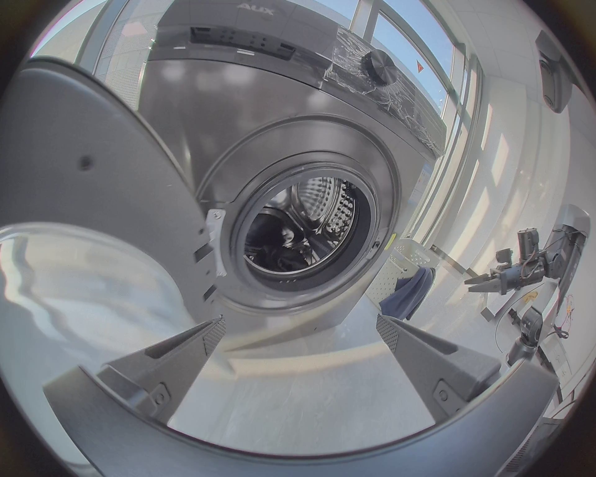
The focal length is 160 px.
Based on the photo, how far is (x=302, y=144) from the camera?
205mm

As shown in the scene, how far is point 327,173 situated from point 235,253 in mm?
198

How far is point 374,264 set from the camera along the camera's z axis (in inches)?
17.88

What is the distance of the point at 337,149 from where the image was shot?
227 mm

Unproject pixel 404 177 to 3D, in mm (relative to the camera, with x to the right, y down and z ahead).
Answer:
(233, -133, 300)

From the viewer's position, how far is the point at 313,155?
0.219 m

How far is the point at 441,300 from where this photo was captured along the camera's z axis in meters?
1.001

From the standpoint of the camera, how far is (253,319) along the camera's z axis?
0.383 meters

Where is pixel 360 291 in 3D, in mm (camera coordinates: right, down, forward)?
(219, 186, 527)

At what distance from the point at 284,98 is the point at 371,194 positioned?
23.1 centimetres

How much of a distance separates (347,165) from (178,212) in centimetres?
24.6

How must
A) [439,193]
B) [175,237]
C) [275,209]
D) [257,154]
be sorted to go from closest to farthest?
1. [175,237]
2. [257,154]
3. [275,209]
4. [439,193]

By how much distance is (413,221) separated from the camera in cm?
178.0

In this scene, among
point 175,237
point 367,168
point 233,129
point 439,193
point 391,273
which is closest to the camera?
point 175,237

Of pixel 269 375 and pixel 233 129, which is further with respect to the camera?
pixel 269 375

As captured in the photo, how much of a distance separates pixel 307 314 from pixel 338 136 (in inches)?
18.39

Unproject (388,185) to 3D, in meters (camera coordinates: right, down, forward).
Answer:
(0.193, -0.112, 0.304)

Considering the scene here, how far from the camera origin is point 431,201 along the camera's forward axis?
1.625 metres

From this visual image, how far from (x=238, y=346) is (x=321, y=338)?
1.121 ft

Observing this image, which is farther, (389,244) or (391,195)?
(389,244)

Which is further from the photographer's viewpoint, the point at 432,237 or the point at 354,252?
the point at 432,237

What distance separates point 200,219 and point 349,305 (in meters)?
0.579

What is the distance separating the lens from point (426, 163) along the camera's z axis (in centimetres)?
30.2
